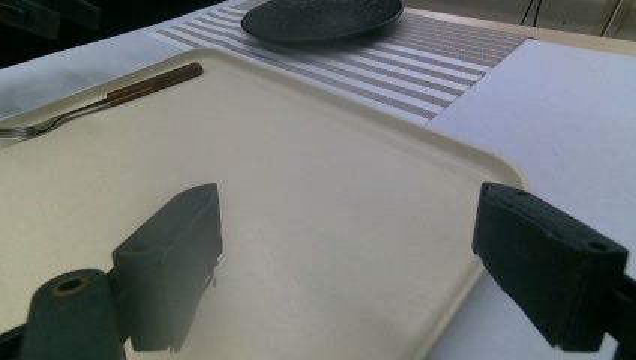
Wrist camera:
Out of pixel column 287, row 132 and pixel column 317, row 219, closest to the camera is pixel column 317, row 219.
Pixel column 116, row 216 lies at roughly 205 mm from the camera.
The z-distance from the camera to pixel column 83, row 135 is 281 mm.
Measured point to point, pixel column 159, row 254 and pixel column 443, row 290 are 125 mm apart.
